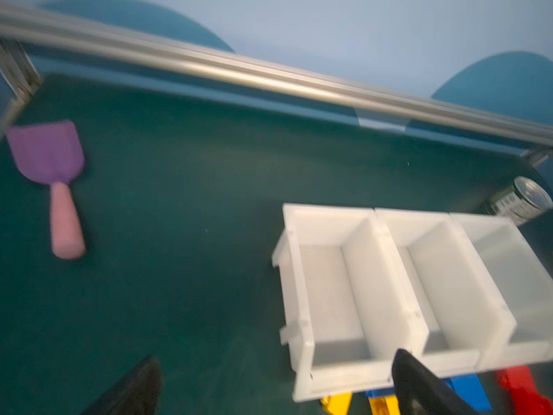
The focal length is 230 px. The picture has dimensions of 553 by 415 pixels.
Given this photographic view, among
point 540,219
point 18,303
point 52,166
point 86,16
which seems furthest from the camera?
point 540,219

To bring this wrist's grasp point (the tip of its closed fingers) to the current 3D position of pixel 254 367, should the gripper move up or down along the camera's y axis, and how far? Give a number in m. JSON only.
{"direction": "down", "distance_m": 0.101}

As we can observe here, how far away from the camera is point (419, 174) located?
495mm

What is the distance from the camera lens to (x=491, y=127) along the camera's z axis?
0.536 meters

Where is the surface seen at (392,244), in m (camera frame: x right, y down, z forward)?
(0.135, 0.041, 0.269)

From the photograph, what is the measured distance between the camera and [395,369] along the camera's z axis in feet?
0.273

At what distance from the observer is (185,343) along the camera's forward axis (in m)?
0.233

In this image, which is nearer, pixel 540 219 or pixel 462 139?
pixel 540 219

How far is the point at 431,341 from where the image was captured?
296 millimetres

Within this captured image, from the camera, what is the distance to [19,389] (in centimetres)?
18.7

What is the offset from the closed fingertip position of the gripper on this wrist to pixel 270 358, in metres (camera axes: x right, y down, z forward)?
(-0.005, 0.096, 0.153)

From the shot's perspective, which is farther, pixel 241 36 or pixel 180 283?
pixel 241 36

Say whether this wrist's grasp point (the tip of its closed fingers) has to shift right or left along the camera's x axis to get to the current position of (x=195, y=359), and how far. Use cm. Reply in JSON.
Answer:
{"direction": "left", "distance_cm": 8.1}

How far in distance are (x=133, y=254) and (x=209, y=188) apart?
12.8cm

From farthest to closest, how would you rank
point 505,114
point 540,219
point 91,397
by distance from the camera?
point 505,114
point 540,219
point 91,397

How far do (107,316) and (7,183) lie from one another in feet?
0.688

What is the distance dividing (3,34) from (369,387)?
24.13 inches

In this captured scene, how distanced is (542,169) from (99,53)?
1.061m

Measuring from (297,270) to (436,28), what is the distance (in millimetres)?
468

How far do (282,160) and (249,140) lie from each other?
0.226 ft

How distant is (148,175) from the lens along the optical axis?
336mm

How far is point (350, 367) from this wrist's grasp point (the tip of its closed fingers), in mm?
170

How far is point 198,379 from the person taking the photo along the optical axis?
21.9 cm

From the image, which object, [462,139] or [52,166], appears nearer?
[52,166]

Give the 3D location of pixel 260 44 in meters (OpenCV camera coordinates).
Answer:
(-0.027, -0.257, 0.411)

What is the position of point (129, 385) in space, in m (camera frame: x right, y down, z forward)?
(-0.047, 0.053, 0.071)

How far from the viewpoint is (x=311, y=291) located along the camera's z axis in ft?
0.967
